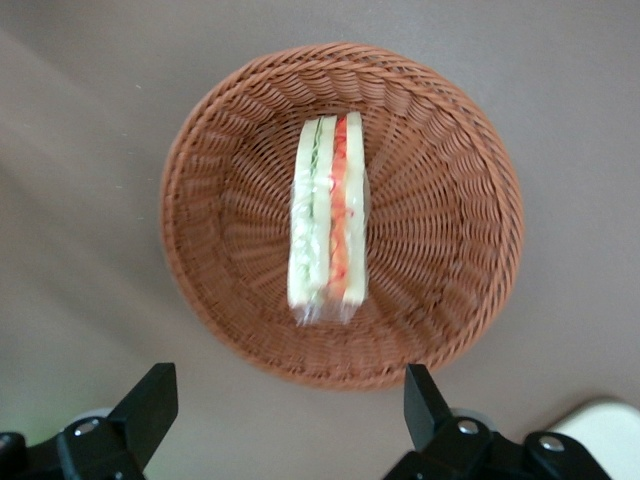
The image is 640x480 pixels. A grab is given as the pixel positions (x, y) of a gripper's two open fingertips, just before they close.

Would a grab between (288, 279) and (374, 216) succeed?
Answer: No

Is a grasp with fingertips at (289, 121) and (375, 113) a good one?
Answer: No

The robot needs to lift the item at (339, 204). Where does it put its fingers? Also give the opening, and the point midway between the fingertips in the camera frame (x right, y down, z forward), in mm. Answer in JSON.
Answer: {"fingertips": [[274, 242], [386, 256]], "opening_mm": 78, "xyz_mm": [5, 3, 268]}

